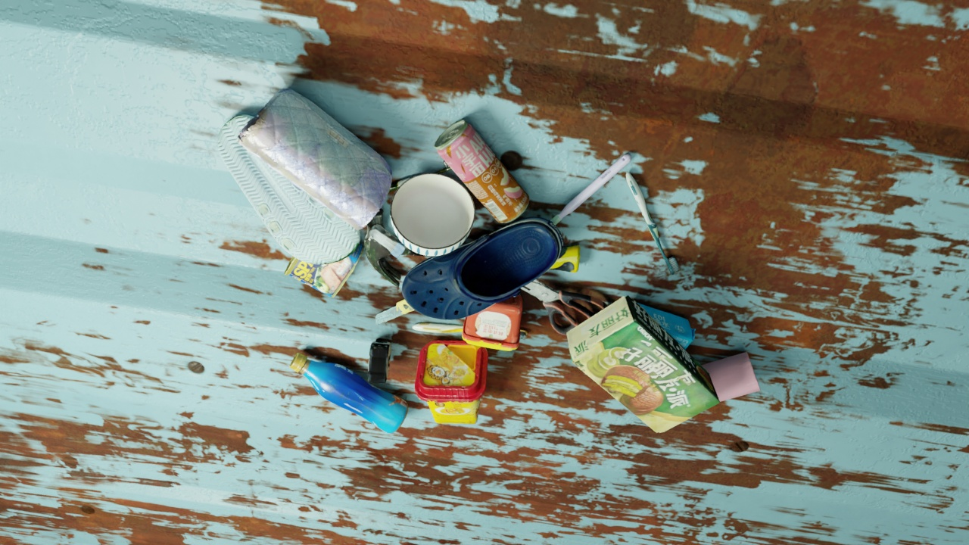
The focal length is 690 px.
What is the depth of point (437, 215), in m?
0.942
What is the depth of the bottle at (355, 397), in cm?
121.4
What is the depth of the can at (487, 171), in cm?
95.1
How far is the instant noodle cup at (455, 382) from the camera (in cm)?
116.4
